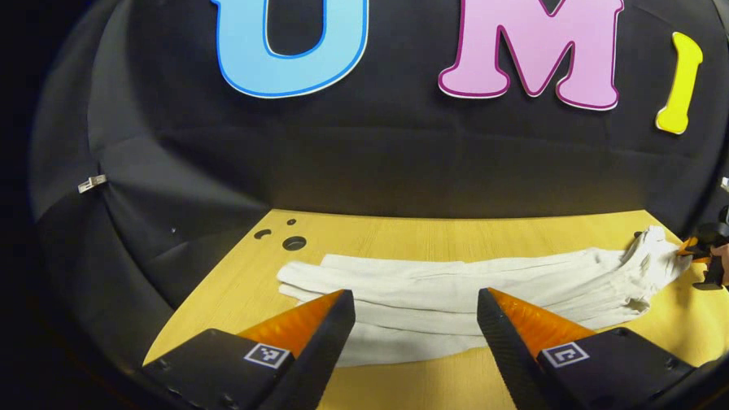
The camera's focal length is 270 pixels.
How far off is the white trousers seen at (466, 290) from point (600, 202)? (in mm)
431 millimetres
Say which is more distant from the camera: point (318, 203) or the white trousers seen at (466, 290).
point (318, 203)
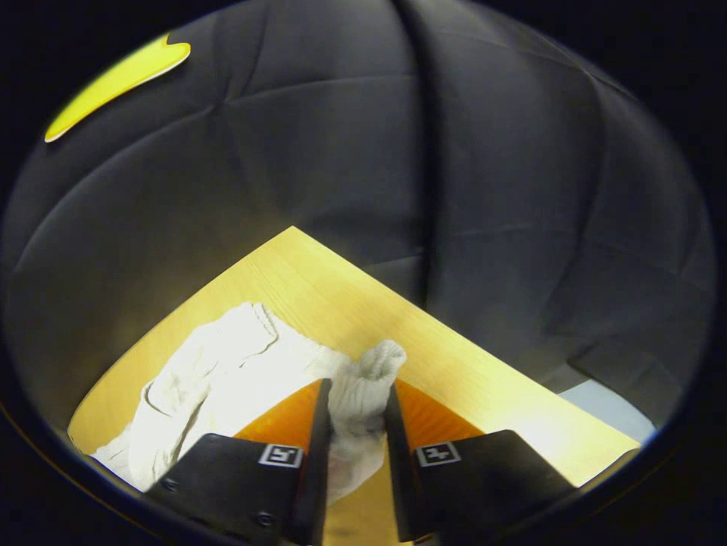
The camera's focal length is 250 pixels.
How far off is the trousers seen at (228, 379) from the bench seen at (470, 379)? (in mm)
200 millimetres
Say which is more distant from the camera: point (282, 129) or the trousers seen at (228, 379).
point (282, 129)
